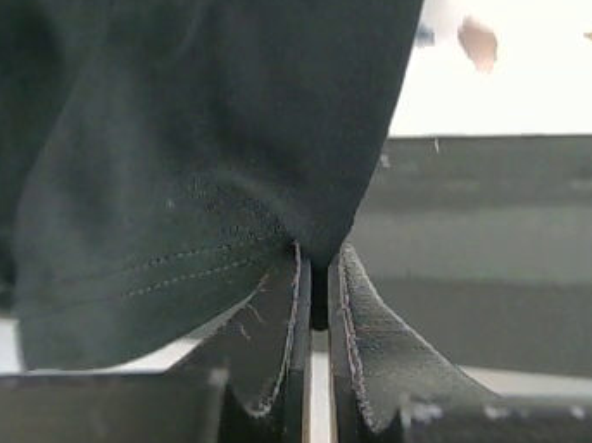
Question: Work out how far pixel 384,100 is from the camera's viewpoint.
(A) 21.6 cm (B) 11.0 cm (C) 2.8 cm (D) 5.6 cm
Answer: (A)

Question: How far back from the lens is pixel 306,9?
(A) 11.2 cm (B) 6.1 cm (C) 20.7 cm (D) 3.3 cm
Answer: (C)

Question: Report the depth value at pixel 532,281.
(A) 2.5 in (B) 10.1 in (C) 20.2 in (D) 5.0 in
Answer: (B)

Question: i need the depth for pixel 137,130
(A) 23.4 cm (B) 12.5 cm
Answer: (A)

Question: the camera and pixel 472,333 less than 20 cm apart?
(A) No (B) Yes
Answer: (A)

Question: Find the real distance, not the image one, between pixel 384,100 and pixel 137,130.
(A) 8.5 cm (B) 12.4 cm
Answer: (A)

